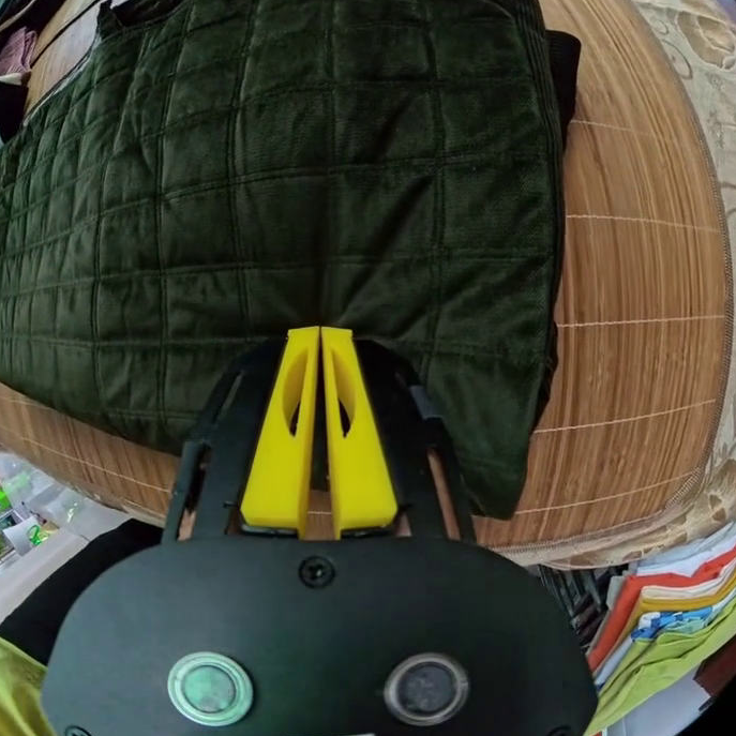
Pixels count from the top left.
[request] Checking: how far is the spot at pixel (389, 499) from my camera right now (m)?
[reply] Roughly 0.065 m
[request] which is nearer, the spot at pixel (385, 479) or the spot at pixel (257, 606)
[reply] The spot at pixel (257, 606)
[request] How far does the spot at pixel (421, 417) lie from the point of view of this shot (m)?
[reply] Roughly 0.084 m
